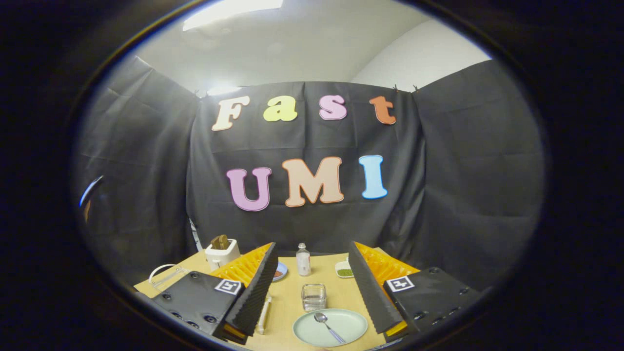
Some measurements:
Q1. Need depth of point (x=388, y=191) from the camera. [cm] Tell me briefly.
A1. I'd estimate 87.8 cm.

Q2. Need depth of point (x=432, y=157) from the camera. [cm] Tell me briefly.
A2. I'd estimate 79.7 cm.

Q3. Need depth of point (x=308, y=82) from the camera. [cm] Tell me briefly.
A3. I'd estimate 96.8 cm.

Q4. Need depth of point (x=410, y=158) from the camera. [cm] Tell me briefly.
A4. I'd estimate 84.7 cm.

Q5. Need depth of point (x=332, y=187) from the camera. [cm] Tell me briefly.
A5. I'd estimate 89.4 cm.

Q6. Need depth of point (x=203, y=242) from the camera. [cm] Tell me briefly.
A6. I'd estimate 85.4 cm.

